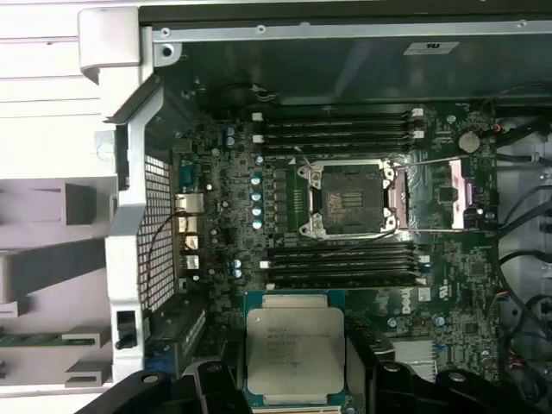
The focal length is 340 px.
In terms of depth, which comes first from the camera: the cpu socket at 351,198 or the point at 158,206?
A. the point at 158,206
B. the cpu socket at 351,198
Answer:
A. the point at 158,206
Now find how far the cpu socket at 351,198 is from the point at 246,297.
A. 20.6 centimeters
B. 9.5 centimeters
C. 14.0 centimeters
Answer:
A. 20.6 centimeters
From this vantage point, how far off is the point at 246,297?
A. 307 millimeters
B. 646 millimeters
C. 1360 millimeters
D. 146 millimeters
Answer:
D. 146 millimeters
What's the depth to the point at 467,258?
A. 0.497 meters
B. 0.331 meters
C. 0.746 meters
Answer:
B. 0.331 meters
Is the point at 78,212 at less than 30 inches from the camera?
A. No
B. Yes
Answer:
B. Yes
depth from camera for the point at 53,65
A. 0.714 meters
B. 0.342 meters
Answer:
B. 0.342 meters
